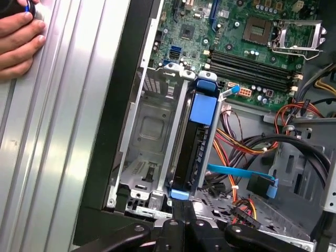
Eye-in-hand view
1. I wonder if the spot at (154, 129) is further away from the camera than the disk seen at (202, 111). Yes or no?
Yes.
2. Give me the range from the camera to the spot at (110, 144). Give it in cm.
About 17.6 centimetres.
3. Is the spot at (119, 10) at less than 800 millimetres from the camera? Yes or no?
Yes.
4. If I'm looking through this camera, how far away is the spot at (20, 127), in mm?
About 347 millimetres.
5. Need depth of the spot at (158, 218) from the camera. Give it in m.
About 0.181 metres.
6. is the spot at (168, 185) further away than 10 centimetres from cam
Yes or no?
Yes.
